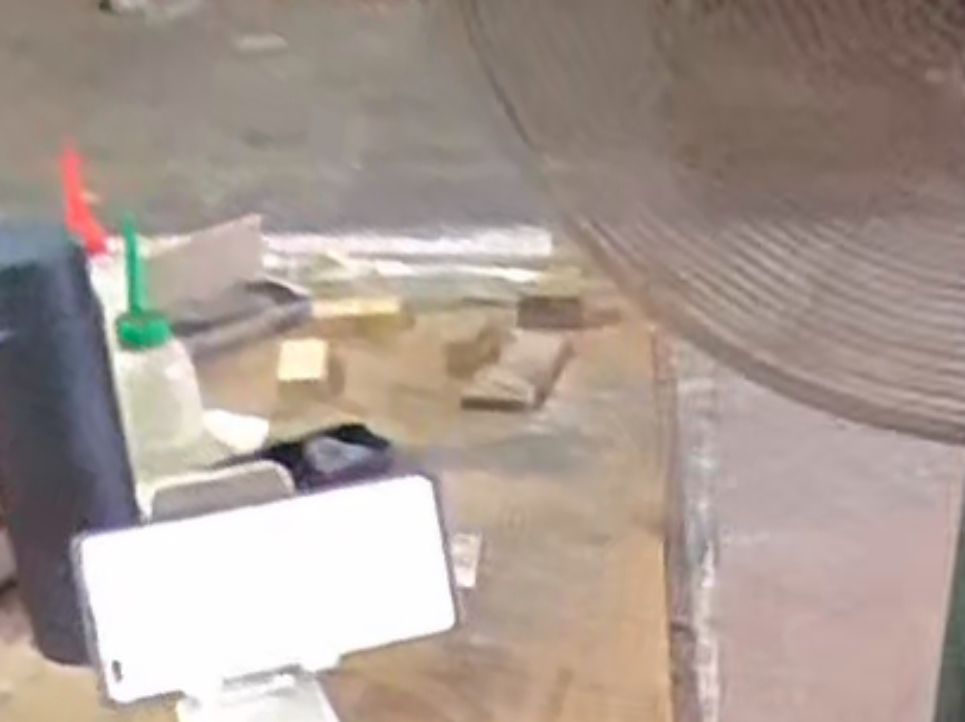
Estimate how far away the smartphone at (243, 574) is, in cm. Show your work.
Edges: (86, 627), (450, 555)
Physical size parallel to the image plane ≈ 16.5 cm
Size in pixels = √((450 − 86)² + (627 − 555)²) = 371 px
Focal length ≈ 1640 px
Depth = focal length × physical size ÷ size in pixels = 1640 × 16.5 ÷ 371 = 72.9 cm
